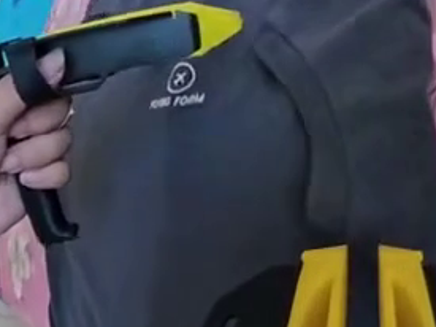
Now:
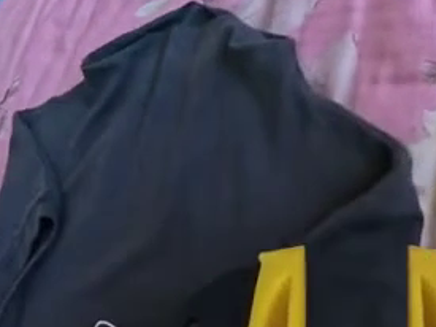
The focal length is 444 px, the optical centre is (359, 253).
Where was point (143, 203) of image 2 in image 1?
out of view
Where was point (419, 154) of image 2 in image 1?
out of view
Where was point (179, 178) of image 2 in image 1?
out of view
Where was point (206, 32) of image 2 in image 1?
out of view
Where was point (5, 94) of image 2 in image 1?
out of view
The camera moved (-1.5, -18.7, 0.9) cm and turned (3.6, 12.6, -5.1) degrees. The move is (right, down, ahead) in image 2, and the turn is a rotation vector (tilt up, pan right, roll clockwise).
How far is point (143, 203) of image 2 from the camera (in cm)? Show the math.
Same point in image 1: out of view, so can't triangulate
Depth by eye ≈ 27.3 cm
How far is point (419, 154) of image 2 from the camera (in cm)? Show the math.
Same point in image 1: out of view, so can't triangulate
Depth by eye ≈ 22.6 cm
